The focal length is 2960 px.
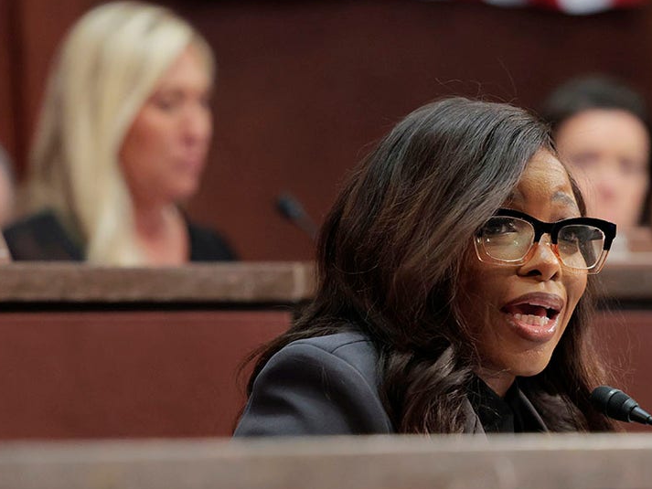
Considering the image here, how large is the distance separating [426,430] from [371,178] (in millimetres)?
527

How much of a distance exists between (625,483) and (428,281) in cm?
168

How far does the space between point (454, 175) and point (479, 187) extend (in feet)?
0.16

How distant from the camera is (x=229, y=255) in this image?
8.01m

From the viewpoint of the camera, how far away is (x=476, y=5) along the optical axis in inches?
462

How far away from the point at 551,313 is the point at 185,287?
1.78 m

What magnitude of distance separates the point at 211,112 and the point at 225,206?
381mm

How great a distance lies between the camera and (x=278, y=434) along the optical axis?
366 centimetres

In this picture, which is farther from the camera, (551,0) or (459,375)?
(551,0)

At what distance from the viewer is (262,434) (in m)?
3.68

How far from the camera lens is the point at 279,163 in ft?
37.3

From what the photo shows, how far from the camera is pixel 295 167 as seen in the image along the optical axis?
11.4 m

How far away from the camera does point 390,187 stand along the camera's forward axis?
4058 mm

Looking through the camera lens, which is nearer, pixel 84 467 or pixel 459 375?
pixel 84 467

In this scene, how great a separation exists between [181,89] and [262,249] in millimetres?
3666

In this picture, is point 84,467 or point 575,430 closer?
point 84,467

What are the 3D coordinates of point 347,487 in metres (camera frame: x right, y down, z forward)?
(0.02, 0.17, 2.08)

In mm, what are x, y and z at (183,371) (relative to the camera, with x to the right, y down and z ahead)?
(-274, 244, 5689)

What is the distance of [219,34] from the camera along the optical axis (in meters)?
11.1

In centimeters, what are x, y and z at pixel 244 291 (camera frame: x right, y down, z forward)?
(-16, 9, 591)

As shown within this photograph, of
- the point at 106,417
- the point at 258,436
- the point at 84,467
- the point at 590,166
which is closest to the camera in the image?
the point at 84,467

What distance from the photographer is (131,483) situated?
200cm

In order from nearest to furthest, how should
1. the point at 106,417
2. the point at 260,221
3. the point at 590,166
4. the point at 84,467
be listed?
the point at 84,467 < the point at 106,417 < the point at 590,166 < the point at 260,221
